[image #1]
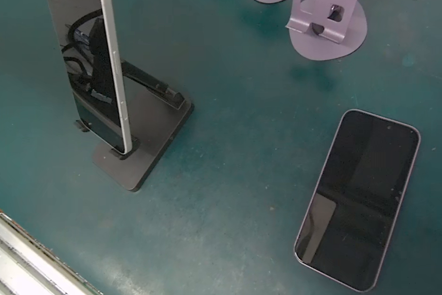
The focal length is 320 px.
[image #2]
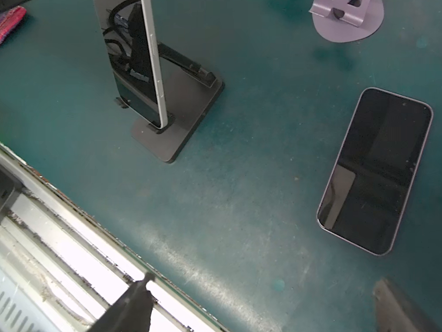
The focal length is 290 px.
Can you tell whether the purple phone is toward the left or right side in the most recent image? right
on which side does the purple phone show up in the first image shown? right
